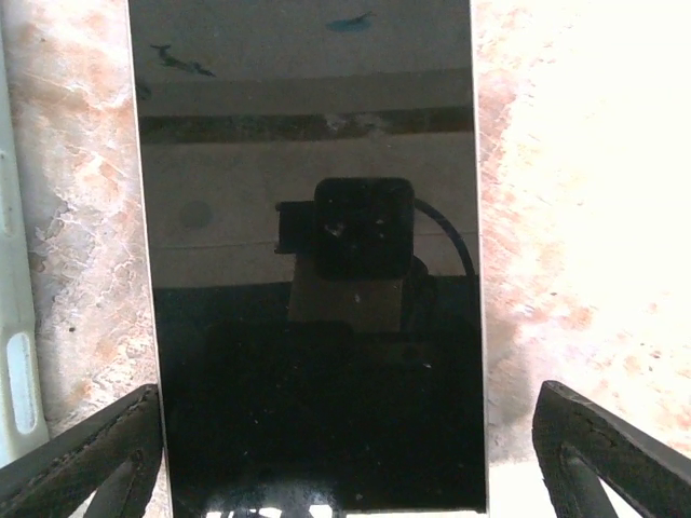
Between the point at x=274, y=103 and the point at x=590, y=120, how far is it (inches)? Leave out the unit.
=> 2.8
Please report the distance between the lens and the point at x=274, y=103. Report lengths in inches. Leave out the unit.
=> 3.4
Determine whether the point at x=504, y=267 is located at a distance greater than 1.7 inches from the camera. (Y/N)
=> Y.
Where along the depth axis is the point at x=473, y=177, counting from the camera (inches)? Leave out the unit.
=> 3.5
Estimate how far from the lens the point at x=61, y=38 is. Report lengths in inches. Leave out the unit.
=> 3.8
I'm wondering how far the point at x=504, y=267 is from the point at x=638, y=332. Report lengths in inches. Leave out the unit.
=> 1.4
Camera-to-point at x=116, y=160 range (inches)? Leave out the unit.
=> 3.8
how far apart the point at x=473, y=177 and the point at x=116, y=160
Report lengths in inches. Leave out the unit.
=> 3.2
